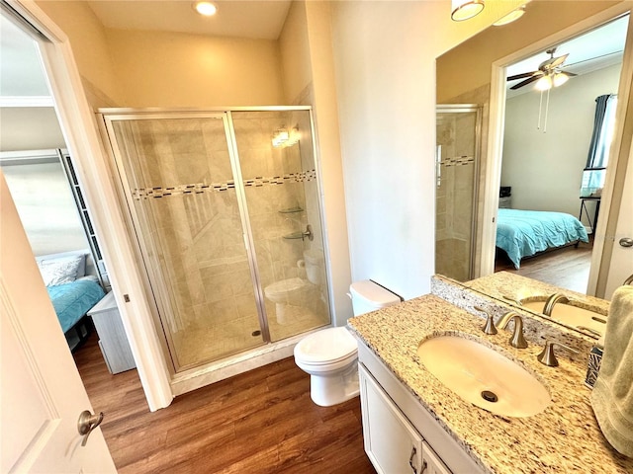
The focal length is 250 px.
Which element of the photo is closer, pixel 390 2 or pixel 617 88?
pixel 617 88

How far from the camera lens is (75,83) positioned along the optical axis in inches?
52.9

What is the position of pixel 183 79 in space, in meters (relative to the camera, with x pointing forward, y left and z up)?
(2.31, 1.25, 1.48)

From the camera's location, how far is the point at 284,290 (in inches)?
100

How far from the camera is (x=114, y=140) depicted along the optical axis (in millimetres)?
1647

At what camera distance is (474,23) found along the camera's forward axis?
98 centimetres

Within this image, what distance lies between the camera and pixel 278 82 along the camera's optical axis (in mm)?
2602

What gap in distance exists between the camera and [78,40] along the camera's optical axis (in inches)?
59.1

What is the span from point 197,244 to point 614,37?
276 centimetres

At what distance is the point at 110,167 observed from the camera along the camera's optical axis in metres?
1.62

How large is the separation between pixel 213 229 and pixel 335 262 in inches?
48.6

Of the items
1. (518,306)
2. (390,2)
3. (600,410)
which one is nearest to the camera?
(600,410)

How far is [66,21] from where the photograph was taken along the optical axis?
138 cm

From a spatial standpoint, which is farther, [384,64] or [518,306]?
[384,64]

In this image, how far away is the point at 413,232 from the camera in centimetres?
146

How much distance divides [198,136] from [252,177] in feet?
1.82

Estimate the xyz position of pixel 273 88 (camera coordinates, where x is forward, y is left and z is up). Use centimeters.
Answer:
(260, 45, 157)

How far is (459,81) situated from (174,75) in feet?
7.94

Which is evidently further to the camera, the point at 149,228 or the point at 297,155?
the point at 297,155

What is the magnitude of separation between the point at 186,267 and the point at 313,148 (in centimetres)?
168

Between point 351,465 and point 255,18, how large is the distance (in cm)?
330

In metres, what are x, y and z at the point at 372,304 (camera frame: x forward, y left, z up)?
(1.69, -0.38, -0.47)

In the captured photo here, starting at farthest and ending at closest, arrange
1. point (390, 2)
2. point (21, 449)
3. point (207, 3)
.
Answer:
point (207, 3) → point (390, 2) → point (21, 449)
